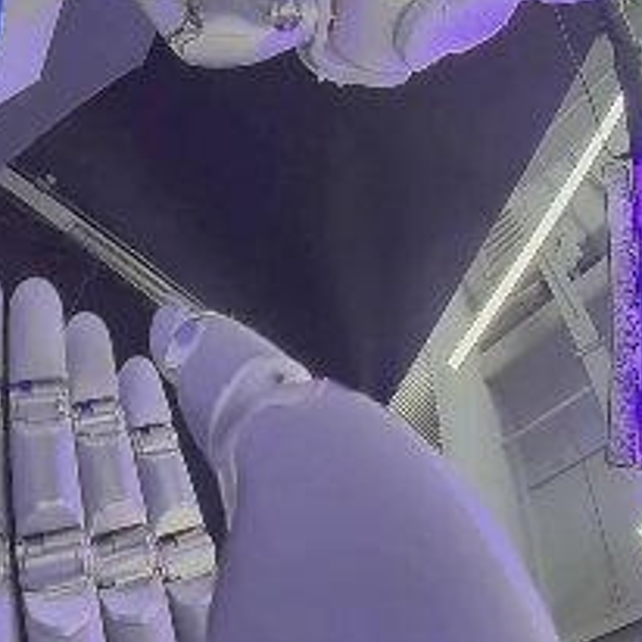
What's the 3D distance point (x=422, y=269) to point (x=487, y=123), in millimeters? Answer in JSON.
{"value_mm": 447}
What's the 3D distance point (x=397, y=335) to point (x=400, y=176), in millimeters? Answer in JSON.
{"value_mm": 452}
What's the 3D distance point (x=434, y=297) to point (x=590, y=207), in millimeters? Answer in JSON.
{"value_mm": 2416}
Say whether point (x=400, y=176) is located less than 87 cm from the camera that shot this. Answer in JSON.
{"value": false}
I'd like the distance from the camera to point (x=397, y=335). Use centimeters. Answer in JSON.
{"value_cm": 150.7}
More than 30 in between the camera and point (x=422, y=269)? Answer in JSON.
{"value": true}
